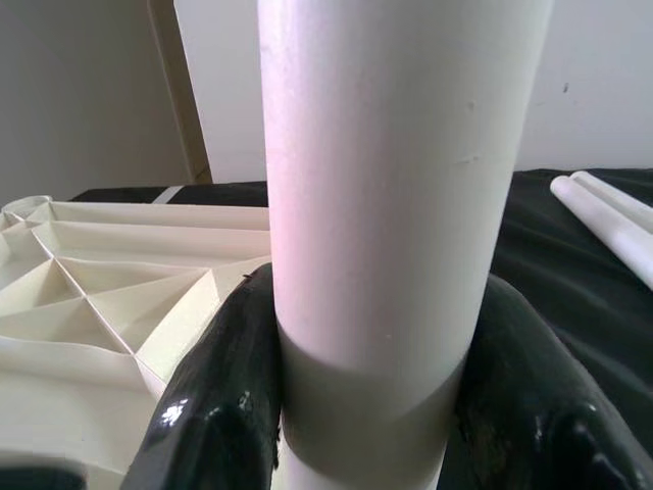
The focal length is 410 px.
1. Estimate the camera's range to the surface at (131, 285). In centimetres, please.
It's about 34.7 cm away.
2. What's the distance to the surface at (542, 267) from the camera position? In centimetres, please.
Its depth is about 33.3 cm.
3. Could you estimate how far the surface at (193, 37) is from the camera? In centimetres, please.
It's roughly 57.5 cm from the lens.
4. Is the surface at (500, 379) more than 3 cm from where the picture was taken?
Yes
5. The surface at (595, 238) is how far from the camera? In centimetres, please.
I'd estimate 36.3 cm.
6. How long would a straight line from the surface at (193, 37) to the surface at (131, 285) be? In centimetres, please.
39.5 cm
